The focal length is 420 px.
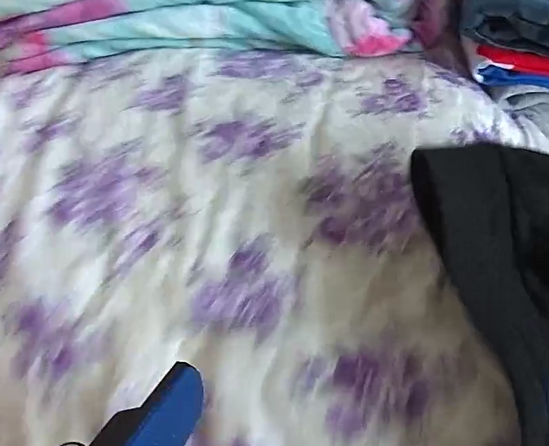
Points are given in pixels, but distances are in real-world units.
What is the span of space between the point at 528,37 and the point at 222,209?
238mm

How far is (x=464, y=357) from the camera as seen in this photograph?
0.511 ft

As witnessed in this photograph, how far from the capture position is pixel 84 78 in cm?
31.8

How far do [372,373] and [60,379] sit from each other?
0.140 m

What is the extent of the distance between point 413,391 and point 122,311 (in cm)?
13.4

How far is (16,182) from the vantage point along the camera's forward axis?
24.7 centimetres

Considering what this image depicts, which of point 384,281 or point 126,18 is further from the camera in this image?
point 126,18

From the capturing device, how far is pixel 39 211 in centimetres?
22.6

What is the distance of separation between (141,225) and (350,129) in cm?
13.2

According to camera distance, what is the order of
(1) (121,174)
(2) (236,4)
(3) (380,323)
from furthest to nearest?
(2) (236,4) > (1) (121,174) > (3) (380,323)

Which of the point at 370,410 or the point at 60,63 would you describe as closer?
the point at 370,410

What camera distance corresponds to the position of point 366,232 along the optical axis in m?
0.201

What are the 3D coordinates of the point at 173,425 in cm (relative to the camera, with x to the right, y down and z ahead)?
(-2.8, 5.0, 9.7)

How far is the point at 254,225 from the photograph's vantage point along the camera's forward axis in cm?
21.0

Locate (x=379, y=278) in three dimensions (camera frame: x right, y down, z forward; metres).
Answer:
(0.047, 0.025, 0.184)

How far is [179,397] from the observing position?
0.102 metres

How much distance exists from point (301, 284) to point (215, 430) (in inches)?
2.96

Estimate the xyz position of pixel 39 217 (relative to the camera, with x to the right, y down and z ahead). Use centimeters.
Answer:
(-14.2, -0.5, 22.3)

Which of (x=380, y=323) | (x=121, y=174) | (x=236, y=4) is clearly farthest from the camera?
(x=236, y=4)

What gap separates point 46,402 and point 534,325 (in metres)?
0.210

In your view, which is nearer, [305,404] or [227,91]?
[305,404]

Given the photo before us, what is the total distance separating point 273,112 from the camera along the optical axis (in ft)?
0.863

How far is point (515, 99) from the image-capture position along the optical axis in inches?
11.30
